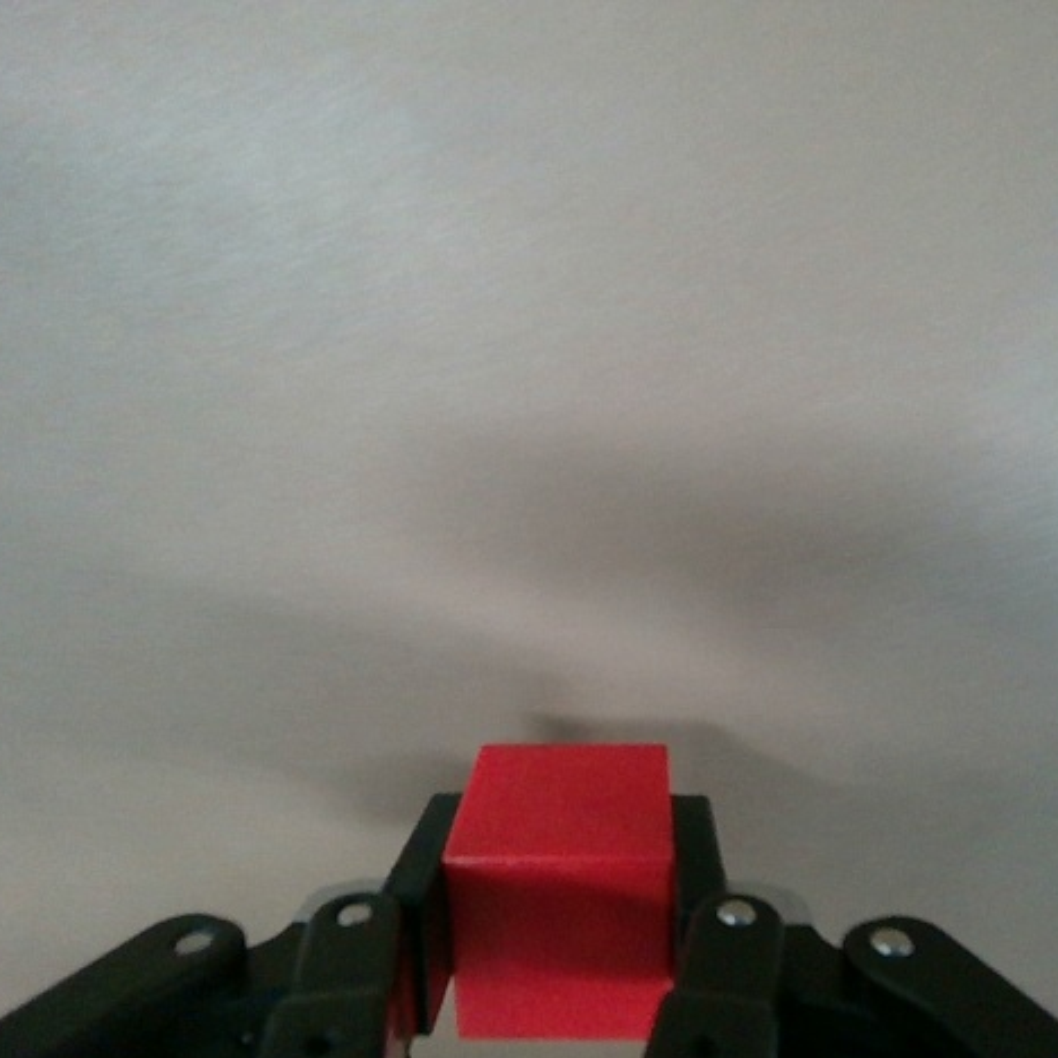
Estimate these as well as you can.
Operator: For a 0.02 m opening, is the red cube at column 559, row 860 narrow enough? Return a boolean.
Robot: false
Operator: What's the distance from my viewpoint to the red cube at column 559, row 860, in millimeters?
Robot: roughly 128 mm
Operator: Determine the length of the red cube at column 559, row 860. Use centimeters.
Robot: roughly 4.6 cm
